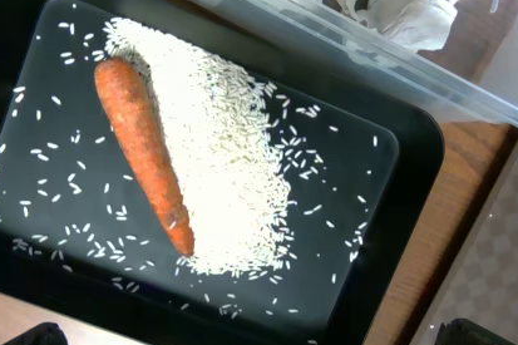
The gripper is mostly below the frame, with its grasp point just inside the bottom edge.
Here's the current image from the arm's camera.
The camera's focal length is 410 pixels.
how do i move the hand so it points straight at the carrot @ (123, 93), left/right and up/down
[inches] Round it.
3 left, 1 up
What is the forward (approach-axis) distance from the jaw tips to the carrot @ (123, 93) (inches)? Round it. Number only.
7
